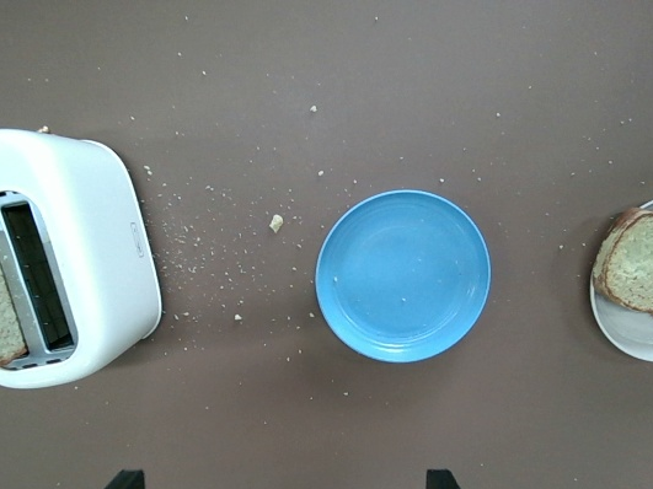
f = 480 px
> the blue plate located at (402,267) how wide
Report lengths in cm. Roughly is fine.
I'd estimate 20 centimetres.
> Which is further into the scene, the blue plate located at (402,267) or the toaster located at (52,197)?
The blue plate, I'd say.
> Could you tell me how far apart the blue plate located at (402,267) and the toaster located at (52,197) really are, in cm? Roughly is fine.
36 centimetres or so.
